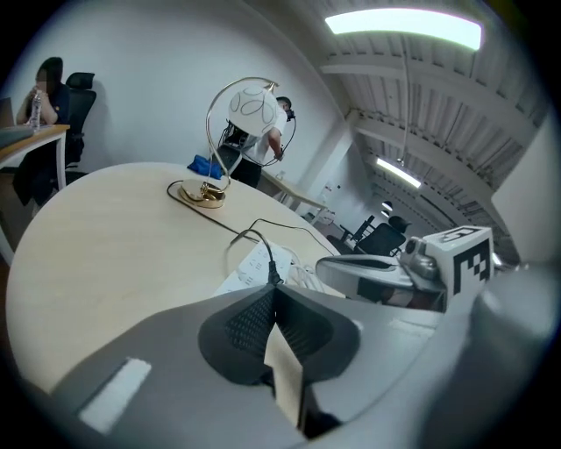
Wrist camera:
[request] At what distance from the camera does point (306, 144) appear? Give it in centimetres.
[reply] ~223.7 centimetres
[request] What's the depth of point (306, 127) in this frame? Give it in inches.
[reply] ~78.3 inches
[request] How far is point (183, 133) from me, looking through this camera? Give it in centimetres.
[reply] ~106.7 centimetres
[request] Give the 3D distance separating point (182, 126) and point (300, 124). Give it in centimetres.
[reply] ~173.0 centimetres
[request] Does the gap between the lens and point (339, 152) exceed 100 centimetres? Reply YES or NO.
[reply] YES
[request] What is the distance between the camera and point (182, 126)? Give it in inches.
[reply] ~40.1 inches
